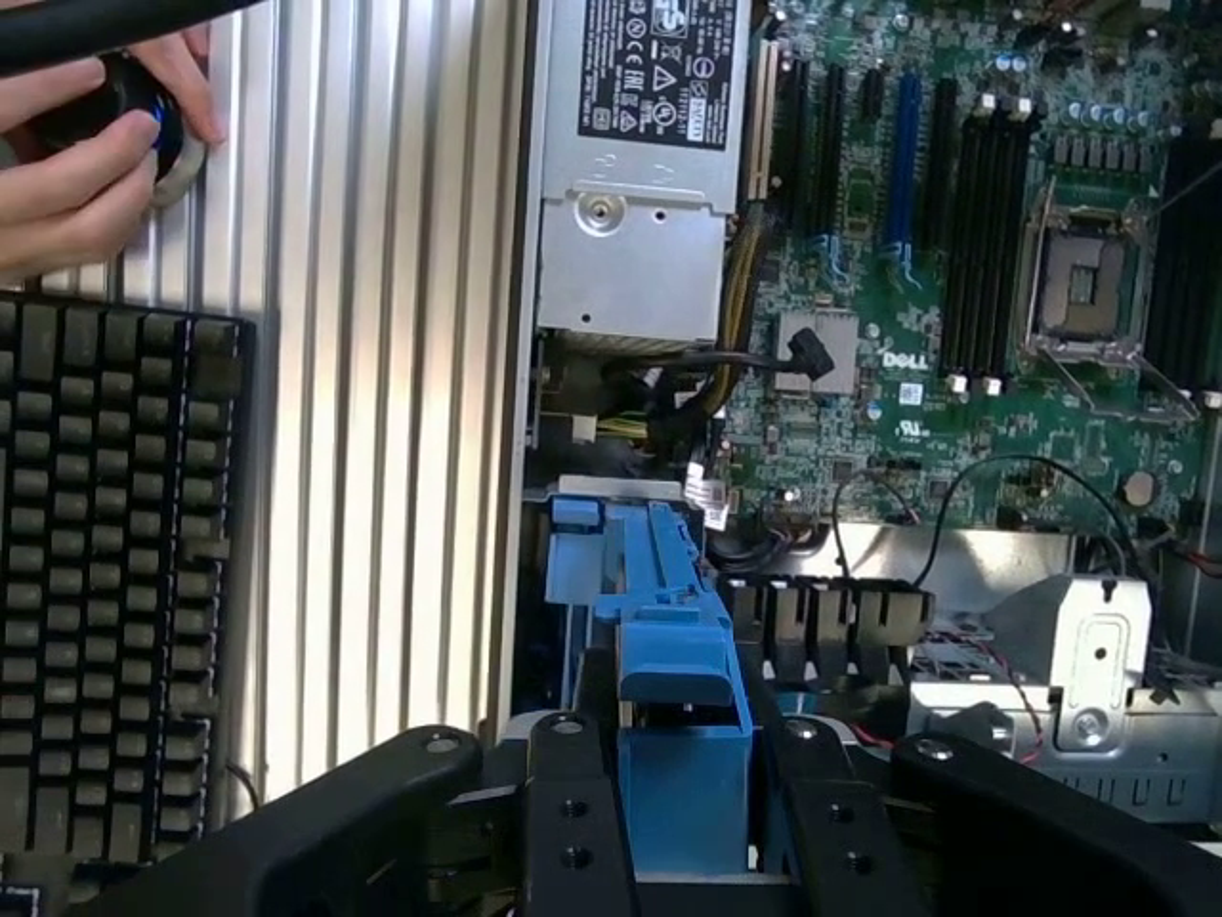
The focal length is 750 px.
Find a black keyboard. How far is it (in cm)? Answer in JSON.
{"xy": [121, 400], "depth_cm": 37.0}
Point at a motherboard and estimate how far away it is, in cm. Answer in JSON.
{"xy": [999, 266], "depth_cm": 41.9}
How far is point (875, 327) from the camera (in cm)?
41.8
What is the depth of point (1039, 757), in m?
0.366
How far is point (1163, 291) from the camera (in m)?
0.428
